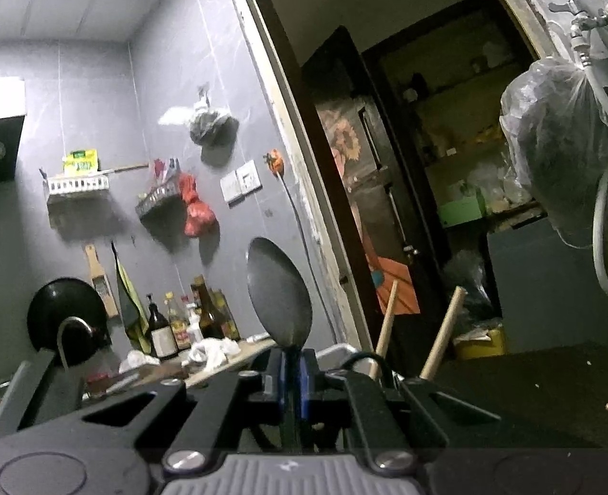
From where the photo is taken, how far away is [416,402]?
77mm

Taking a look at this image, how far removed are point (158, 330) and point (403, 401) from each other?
1.38 metres

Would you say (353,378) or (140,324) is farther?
(140,324)

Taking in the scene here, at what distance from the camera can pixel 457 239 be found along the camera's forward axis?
76.86 inches

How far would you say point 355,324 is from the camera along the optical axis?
3.261ft

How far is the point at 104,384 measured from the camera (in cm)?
95.3

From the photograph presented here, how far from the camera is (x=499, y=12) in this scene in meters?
1.49

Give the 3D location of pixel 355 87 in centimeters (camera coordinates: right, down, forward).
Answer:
(26.9, -83.5, 170.9)

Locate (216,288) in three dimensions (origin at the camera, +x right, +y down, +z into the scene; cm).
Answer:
(-33.5, 15.6, 133.0)

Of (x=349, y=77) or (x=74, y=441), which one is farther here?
(x=349, y=77)

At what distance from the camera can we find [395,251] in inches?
68.49

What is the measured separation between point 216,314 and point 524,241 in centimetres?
107.9

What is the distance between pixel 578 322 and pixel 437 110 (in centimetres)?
150.0

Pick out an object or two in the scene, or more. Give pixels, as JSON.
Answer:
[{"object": "metal spoon", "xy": [279, 293]}]

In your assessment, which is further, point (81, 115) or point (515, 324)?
point (81, 115)

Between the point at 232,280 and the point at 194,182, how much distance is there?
408 mm

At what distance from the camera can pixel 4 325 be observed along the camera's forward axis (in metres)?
0.89

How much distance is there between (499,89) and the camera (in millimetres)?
1650
